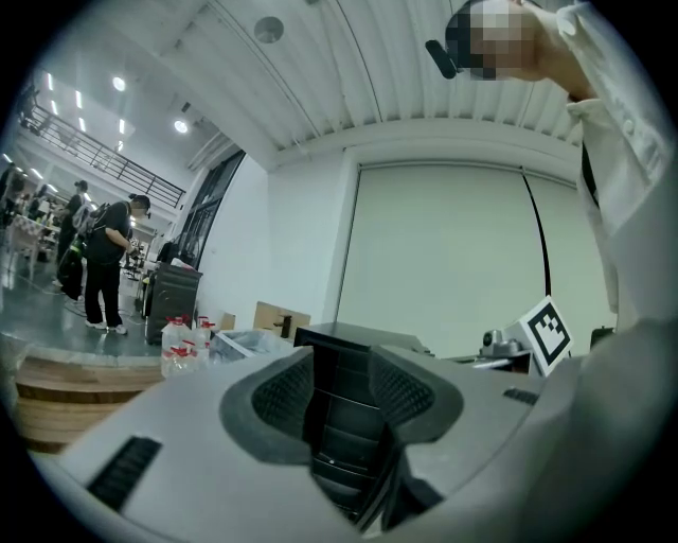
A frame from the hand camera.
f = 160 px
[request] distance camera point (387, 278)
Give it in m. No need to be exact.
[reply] Around 1.21 m
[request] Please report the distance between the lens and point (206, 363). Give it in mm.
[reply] Around 790 mm
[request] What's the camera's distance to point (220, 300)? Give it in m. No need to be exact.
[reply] Around 1.63 m
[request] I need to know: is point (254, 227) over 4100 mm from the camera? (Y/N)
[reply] N
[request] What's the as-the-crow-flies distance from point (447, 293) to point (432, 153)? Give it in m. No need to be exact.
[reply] Around 1.32 m
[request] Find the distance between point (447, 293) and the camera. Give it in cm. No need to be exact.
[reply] Around 102 cm
